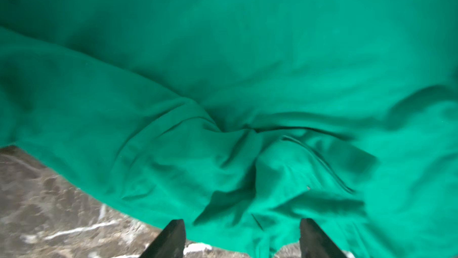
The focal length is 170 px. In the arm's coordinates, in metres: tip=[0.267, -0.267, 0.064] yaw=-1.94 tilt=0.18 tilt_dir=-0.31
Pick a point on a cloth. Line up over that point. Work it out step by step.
Cloth: at (238, 106)
Going straight down, the gripper lands at: (241, 183)
Offset right in the image ≈ -0.002 m
Offset up in the image ≈ 0.055 m
Image right, in the arm's axes = (cos(yaw), sin(yaw)) = (cos(-1.94), sin(-1.94)) = (-0.361, -0.933)
Image up, in the arm's axes = (-sin(yaw), cos(yaw)) = (0.933, -0.361)
Move = offset right × image right + offset up × image up = -0.002 × (-0.361, -0.933) + 0.055 × (0.933, -0.361) = (0.052, -0.018) m
Target = tip + move = (0.267, -0.267) + (0.052, -0.018) = (0.319, -0.285) m
Length of the move = √(0.052² + (-0.018)²) = 0.055 m
Lined up already (within 0.02 m)? 0.055 ≥ 0.02, so no
